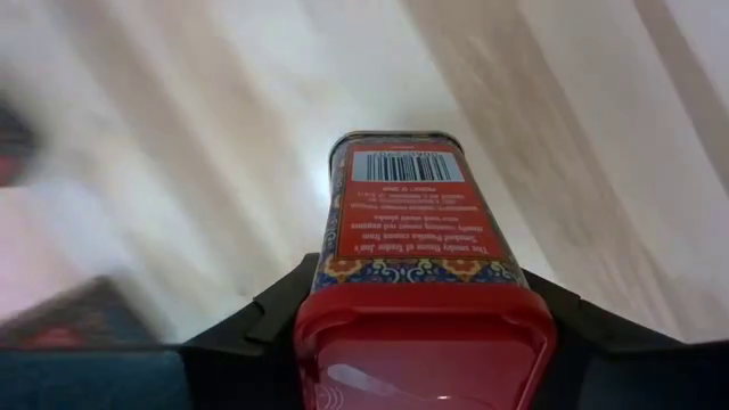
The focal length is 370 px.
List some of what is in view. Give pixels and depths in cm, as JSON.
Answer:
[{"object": "red spice tin", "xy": [412, 246], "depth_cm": 7.7}]

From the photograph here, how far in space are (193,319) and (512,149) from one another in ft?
0.75

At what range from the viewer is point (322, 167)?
0.700 feet

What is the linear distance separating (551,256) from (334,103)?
5.90 inches

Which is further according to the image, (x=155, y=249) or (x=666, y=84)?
(x=155, y=249)

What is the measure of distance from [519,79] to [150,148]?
0.709 ft

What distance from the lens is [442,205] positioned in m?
0.09

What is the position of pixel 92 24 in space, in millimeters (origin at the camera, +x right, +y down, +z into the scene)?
(-159, -106, 211)

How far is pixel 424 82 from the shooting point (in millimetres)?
197

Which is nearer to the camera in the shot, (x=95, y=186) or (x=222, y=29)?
(x=222, y=29)

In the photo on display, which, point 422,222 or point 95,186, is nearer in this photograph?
point 422,222

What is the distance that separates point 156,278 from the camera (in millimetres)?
243

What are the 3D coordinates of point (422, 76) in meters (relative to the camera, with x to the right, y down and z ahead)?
(0.029, -0.070, 0.196)

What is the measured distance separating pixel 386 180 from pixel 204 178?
6.34 inches

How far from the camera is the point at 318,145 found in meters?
0.21

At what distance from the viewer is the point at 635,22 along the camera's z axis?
0.18m

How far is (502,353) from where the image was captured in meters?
0.07

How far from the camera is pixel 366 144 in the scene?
0.399 ft
